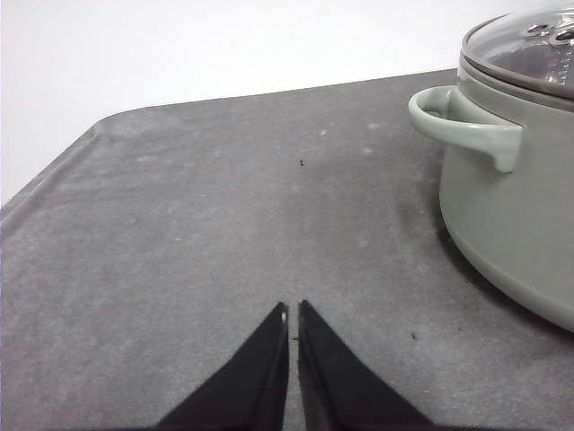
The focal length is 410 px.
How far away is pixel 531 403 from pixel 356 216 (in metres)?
0.20

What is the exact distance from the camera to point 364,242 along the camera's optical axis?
337 mm

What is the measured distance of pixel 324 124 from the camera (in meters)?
0.57

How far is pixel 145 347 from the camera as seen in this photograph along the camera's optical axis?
27.4cm

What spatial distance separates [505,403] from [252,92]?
2.059 feet

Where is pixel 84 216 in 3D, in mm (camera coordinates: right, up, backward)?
(-225, -2, -431)

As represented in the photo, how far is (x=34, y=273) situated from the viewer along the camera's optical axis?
1.173 ft

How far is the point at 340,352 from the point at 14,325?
0.31m

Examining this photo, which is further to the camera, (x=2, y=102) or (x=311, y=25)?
(x=2, y=102)

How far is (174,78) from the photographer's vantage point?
2.325ft

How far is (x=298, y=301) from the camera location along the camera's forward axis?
29.1 centimetres

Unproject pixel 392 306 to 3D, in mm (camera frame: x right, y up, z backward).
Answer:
(63, -62, -276)

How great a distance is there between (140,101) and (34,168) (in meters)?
0.20

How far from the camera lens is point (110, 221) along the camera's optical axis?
0.41m

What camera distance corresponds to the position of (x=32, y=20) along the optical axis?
2.155 feet

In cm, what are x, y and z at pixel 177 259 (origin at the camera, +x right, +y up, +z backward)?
(-10.4, -3.8, -35.0)

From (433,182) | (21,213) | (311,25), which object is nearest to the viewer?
(433,182)

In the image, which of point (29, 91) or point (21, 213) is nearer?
point (21, 213)

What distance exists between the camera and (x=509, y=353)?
9.28 inches

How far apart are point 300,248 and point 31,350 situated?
0.676ft

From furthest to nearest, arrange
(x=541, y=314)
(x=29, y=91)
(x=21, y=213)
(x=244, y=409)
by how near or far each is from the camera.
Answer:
1. (x=29, y=91)
2. (x=21, y=213)
3. (x=541, y=314)
4. (x=244, y=409)

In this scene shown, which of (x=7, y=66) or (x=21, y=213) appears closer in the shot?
(x=21, y=213)

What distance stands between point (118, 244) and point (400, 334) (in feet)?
0.87
